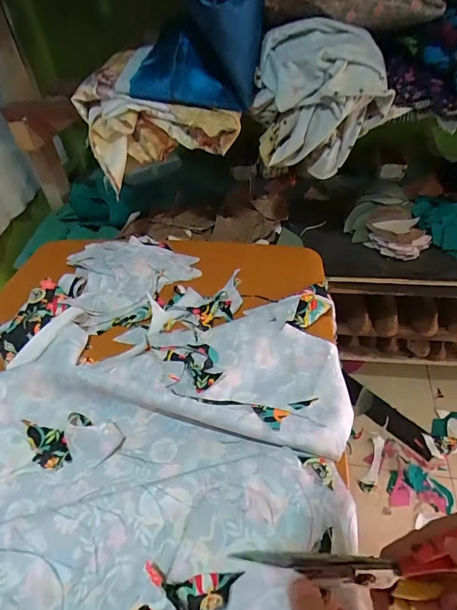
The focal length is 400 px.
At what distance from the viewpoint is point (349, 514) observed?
0.35 meters

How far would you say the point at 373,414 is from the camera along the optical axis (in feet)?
3.73

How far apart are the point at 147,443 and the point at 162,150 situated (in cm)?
46.1

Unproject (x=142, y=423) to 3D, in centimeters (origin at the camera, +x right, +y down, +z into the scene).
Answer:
(-9.1, 12.5, 41.8)

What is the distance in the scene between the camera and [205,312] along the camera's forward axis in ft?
1.73

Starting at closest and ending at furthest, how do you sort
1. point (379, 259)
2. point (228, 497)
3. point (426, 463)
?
point (228, 497), point (379, 259), point (426, 463)

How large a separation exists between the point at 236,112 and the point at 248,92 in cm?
3.1

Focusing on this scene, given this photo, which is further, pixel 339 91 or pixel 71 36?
pixel 71 36

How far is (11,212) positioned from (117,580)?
2.574 ft

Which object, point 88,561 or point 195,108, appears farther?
point 195,108

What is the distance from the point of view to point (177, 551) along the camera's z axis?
0.33 meters

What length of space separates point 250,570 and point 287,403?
0.16 m

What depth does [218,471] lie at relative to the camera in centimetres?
36.6

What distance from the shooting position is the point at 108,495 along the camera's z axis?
1.178 ft

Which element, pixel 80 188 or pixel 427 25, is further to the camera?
pixel 80 188

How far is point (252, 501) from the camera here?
350 millimetres

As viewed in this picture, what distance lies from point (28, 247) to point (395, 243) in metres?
0.72

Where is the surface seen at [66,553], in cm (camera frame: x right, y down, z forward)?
(-13.6, 20.9, 33.3)

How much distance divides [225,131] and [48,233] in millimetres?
466

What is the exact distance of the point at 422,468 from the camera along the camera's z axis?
1046 mm

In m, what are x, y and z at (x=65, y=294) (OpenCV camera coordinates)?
(-0.225, -0.015, 0.548)

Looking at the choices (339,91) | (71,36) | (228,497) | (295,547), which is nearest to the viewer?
(295,547)

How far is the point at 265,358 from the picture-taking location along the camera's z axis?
1.514ft
